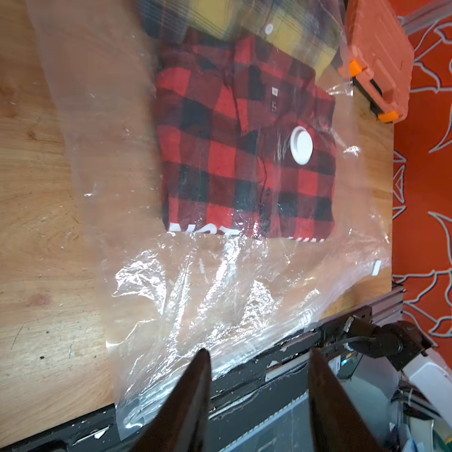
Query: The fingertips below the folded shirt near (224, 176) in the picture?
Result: Yes.
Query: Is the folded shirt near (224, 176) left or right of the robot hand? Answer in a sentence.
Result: The side of the gripper that the folded shirt near (224, 176) is on is the left.
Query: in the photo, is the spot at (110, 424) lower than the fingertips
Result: Yes.
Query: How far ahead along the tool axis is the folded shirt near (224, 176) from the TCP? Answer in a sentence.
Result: The axial distance from the jaws to the folded shirt near (224, 176) is 24.6 cm.
